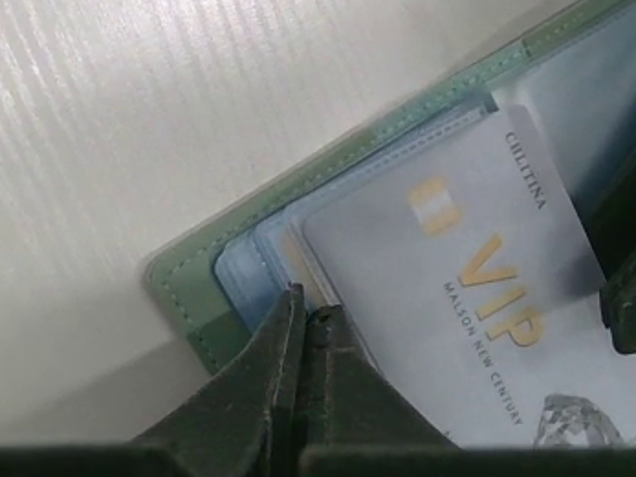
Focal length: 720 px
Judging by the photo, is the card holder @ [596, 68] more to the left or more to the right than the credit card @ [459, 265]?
right
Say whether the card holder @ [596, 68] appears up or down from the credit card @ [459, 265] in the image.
up
